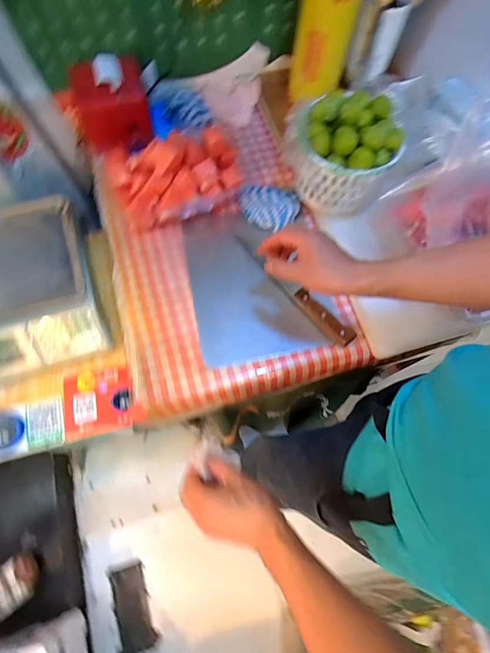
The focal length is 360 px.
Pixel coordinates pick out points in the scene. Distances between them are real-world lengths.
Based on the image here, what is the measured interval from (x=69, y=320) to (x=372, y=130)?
63.7 centimetres

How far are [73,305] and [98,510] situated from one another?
2.961 feet

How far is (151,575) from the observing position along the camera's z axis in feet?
3.966

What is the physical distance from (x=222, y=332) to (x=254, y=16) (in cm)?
60.5

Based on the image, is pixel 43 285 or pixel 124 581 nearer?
pixel 43 285

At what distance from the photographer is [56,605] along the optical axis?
3.693 feet

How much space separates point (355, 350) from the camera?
0.606 metres

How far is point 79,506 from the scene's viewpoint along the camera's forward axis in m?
1.267

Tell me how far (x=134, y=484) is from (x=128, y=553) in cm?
21.7

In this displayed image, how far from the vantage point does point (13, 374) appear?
2.388 ft

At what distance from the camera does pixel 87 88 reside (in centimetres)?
64.7

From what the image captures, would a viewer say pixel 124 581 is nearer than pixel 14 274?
No

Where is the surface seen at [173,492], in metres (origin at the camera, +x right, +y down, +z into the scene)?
(-0.257, 0.599, 1.278)

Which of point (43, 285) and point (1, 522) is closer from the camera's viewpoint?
point (43, 285)

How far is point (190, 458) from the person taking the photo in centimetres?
130.1

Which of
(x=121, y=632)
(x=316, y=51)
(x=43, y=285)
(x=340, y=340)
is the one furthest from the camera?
(x=121, y=632)

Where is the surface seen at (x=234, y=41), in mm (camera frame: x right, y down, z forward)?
(-22, -570, 712)

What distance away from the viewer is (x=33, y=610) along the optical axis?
3.602 ft

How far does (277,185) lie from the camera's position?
0.714 meters

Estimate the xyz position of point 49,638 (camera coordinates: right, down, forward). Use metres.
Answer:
(-0.530, 0.843, 0.961)

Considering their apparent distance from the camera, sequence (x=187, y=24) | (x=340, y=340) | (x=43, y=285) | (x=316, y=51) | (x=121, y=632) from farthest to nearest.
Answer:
1. (x=121, y=632)
2. (x=43, y=285)
3. (x=316, y=51)
4. (x=187, y=24)
5. (x=340, y=340)

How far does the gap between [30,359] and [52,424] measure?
5.47 inches

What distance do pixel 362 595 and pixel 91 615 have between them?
2.806 ft
